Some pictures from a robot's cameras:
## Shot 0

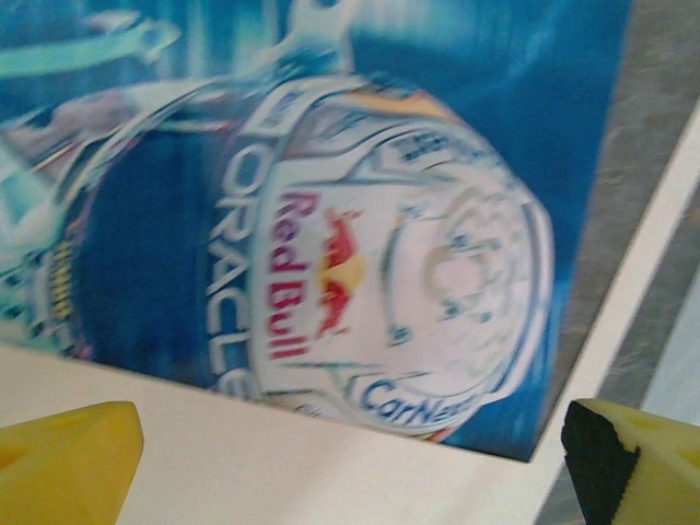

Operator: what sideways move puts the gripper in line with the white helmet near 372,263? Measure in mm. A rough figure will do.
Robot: right 7 millimeters
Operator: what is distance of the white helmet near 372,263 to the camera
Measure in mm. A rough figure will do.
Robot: 139 millimeters
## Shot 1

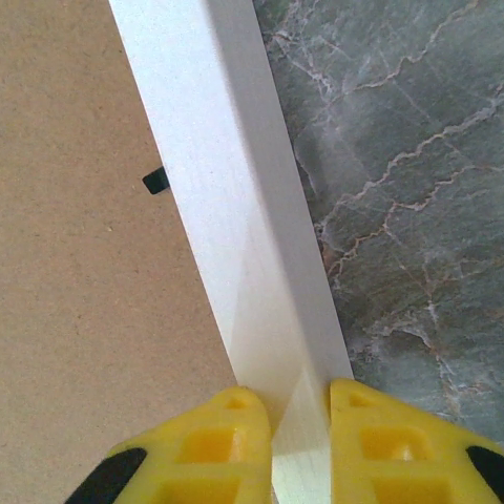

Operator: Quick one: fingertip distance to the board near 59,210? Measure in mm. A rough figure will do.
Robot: 92 millimeters
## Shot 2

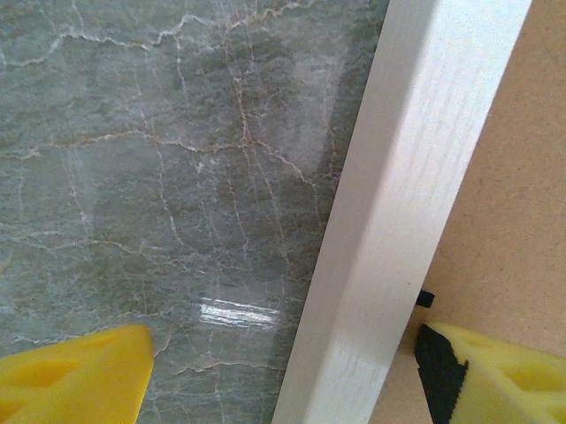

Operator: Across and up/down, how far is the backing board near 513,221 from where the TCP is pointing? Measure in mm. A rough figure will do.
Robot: right 72 millimeters, up 22 millimeters
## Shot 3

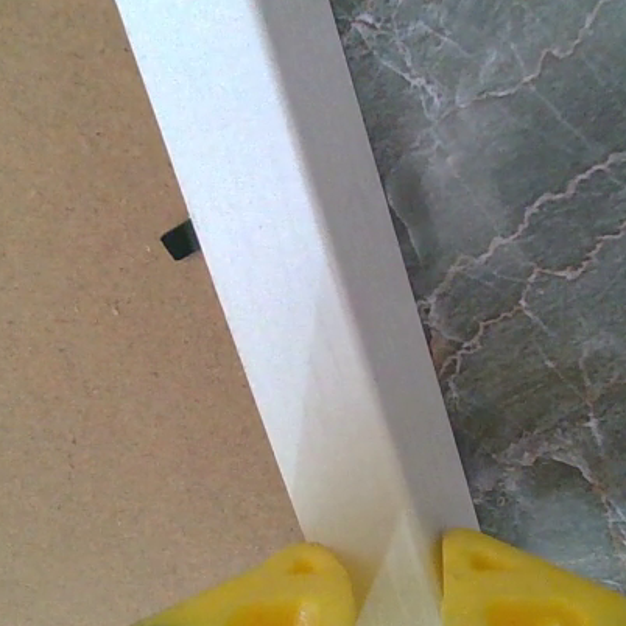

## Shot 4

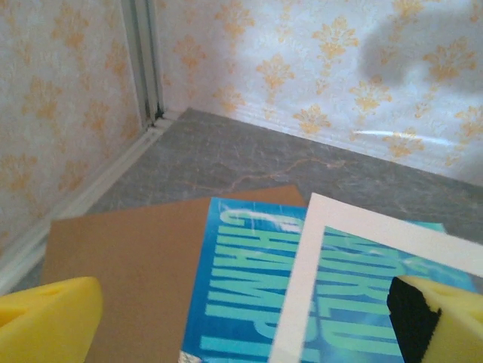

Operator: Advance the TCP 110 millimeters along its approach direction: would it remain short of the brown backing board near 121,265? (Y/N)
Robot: Y
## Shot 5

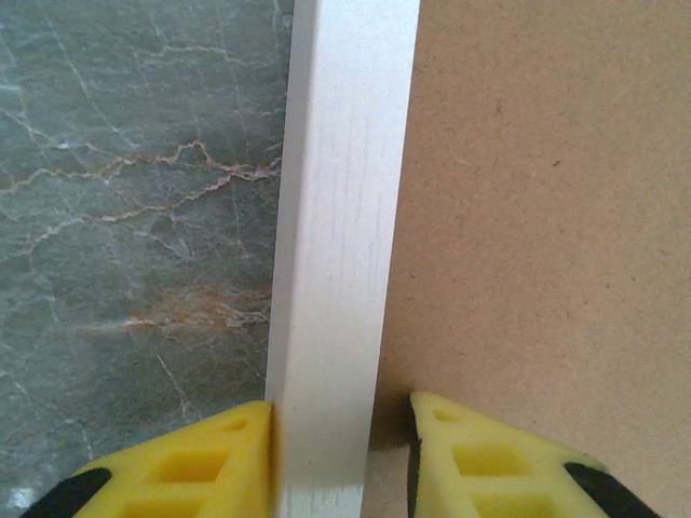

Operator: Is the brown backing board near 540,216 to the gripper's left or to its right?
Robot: right
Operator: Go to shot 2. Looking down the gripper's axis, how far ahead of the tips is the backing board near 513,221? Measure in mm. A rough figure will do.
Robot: 29 millimeters
